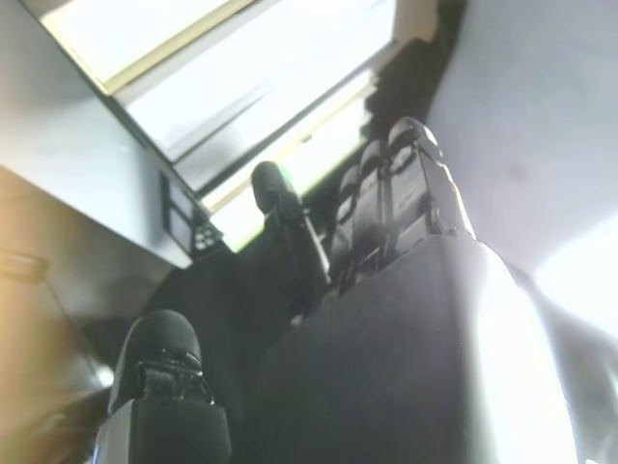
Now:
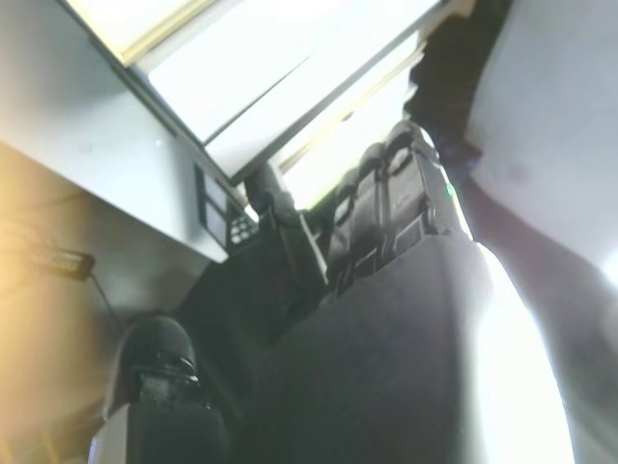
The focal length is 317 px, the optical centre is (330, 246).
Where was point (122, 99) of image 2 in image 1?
[89, 103]
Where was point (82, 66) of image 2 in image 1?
[49, 71]
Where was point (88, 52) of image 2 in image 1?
[56, 59]
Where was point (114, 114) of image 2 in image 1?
[80, 119]
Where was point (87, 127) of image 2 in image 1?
[51, 130]
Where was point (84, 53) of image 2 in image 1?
[52, 59]
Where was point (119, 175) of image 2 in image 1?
[82, 179]
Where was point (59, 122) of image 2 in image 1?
[22, 125]
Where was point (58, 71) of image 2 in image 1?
[24, 75]
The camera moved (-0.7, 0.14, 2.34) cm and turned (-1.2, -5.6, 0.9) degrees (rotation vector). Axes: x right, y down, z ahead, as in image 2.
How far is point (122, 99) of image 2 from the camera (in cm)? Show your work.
Same point in image 1: (89, 103)
Lens distortion: small
With the camera's turn undone = (89, 103) rotated by (1.2, 5.6, -0.9) degrees = (131, 108)
Disparity in x = 131 − 122 = 9 px, too small to triangulate
Estimated depth ≈ 35.8 cm
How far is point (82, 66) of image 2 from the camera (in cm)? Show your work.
Same point in image 1: (49, 71)
Lens distortion: too large to triangulate
Estimated depth ≈ 31.1 cm
